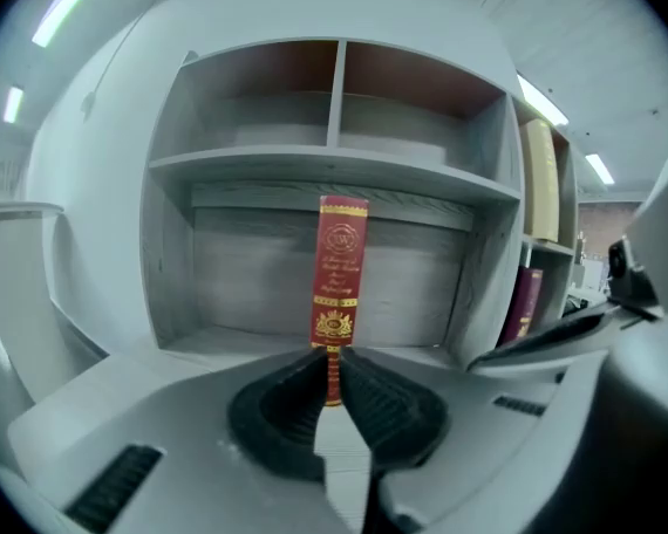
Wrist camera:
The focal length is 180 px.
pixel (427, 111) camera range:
0.278 m
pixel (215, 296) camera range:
0.360 m
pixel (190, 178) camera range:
0.258 m
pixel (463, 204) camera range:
0.295 m
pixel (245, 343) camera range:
0.334 m
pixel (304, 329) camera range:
0.374 m
